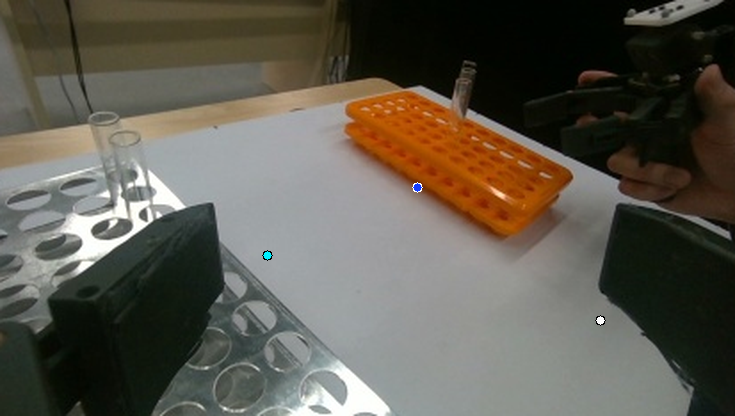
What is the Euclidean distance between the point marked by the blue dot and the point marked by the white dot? 0.212 m
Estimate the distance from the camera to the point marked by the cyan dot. 0.307 m
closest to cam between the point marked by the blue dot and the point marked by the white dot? The point marked by the white dot
